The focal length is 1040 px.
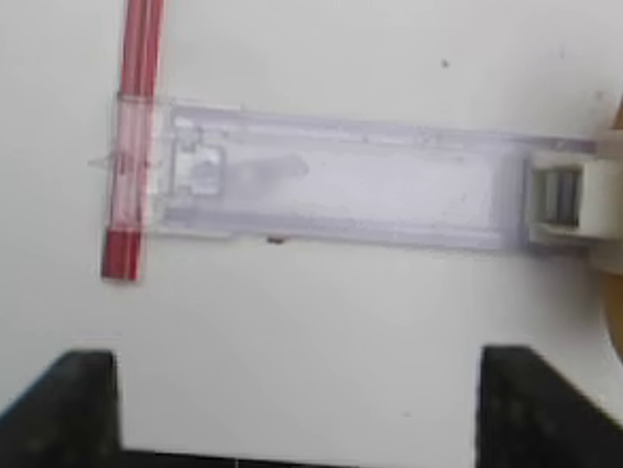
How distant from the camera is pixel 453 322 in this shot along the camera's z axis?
30.8 centimetres

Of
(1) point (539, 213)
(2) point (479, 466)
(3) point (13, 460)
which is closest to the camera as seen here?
(3) point (13, 460)

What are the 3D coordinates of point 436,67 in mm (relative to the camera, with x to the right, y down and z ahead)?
(37, -49, 304)

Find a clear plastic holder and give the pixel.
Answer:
[356, 173]

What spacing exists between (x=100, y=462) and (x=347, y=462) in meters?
0.204

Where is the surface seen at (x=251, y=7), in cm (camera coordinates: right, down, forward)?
(-1.7, -6.6, 29.8)

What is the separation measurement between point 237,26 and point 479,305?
0.108 meters

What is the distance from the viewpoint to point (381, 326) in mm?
306

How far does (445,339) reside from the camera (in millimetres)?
308

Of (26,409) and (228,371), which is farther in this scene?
(228,371)

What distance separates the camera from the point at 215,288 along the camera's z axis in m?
0.301

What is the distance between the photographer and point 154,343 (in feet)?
0.986

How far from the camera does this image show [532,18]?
0.305 meters

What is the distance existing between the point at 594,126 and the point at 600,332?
0.200ft

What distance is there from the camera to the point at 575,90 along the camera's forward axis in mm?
308

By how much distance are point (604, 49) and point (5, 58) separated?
174 millimetres

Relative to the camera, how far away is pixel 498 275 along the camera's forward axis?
0.308m
